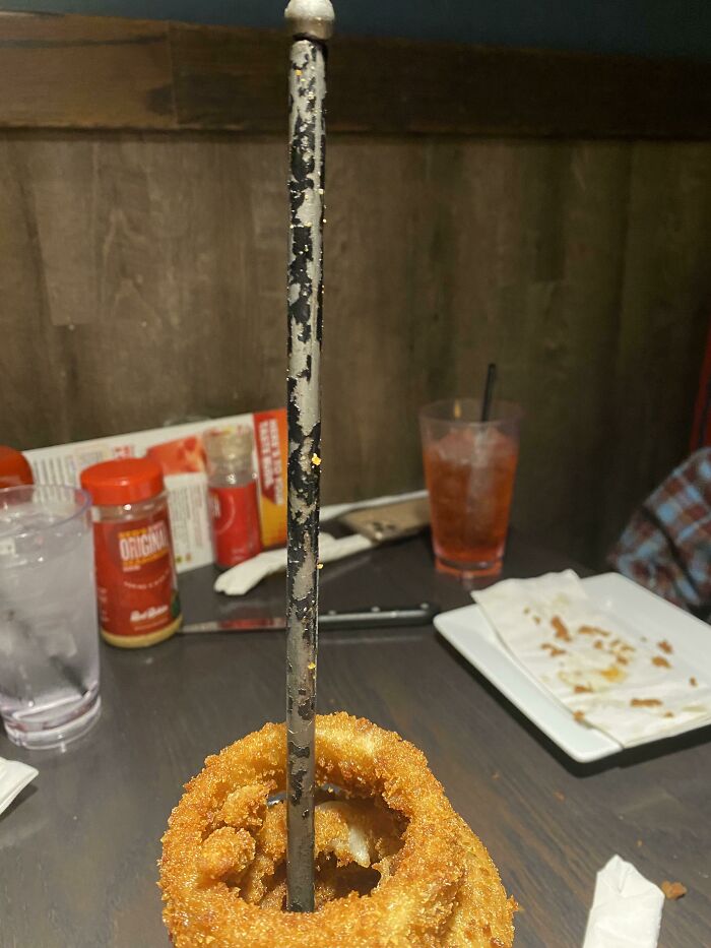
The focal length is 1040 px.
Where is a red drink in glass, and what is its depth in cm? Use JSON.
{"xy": [469, 483], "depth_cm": 91.0}
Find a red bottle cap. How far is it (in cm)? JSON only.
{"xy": [123, 481], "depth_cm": 75.9}
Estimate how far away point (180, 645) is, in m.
0.809
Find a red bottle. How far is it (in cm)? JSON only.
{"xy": [132, 553], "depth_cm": 76.9}
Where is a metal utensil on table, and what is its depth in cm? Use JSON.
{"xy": [325, 621], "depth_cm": 82.1}
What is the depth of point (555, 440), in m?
1.220
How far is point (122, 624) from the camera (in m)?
0.792
